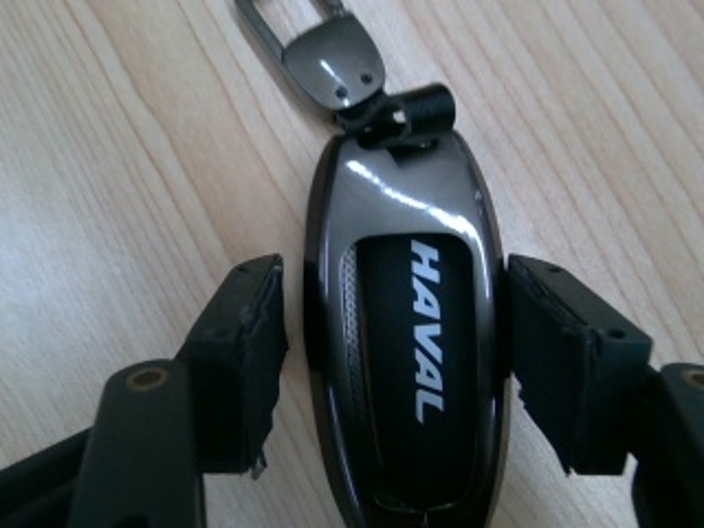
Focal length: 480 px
Input: How far does the spot at 339,91 lie from the point of view of this shot?
(1) 6.4 in
(2) 4.2 in
Output: (2) 4.2 in
Input: Depth check: which is nearer the camera, the spot at 555,423 or the spot at 243,128?
(1) the spot at 555,423
(2) the spot at 243,128
Output: (1) the spot at 555,423
Input: What's farther from the viewpoint: the spot at 152,25 or the spot at 315,221?
(1) the spot at 315,221
(2) the spot at 152,25
Output: (2) the spot at 152,25
Input: Tell me if the spot at 350,144 is nearer to the camera than 5 in.
(1) Yes
(2) No
Output: (1) Yes
Input: Compute the depth of the spot at 579,353 in camera coordinates.
(1) 2.7 in
(2) 4.1 in
(3) 6.4 in
Output: (1) 2.7 in
